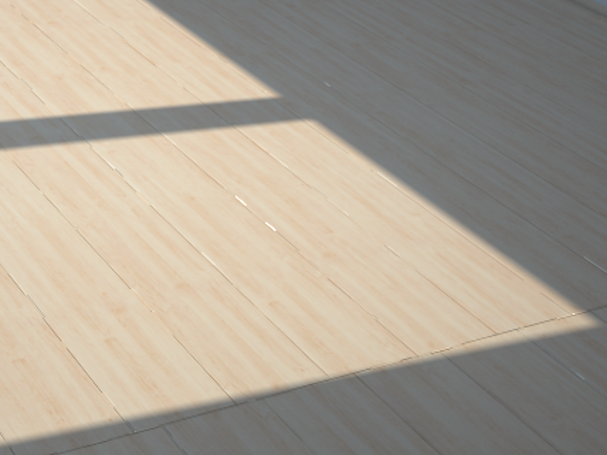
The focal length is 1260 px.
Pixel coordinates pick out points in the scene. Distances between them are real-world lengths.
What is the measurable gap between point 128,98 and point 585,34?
7.02ft

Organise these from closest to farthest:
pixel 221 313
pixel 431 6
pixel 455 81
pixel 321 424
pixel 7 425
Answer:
pixel 7 425 → pixel 321 424 → pixel 221 313 → pixel 455 81 → pixel 431 6

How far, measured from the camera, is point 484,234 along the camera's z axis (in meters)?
3.55

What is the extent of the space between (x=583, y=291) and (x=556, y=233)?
303 mm

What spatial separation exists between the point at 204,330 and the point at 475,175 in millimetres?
1295

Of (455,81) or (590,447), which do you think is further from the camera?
(455,81)

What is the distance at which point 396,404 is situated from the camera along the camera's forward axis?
278 centimetres

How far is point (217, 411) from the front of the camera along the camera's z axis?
2.64 metres

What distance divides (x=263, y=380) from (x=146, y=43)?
1942 mm

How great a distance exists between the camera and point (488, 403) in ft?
9.35

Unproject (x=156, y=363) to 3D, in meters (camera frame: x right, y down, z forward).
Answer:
(-0.32, 0.30, 2.74)

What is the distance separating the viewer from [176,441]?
2.53 metres

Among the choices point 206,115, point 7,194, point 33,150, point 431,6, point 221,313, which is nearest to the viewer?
point 221,313

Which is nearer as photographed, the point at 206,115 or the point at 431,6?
the point at 206,115

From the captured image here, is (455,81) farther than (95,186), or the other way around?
(455,81)

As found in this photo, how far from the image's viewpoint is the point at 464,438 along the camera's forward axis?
2719 mm

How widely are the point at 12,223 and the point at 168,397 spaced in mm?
771

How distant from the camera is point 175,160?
362 cm

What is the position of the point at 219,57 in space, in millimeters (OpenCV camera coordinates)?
(-293, -593, 4368)

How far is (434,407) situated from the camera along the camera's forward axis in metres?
2.80

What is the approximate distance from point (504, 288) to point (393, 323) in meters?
0.39

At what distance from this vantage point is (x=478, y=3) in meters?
5.37

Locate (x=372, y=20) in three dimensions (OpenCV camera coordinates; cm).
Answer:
(27, -81, 497)
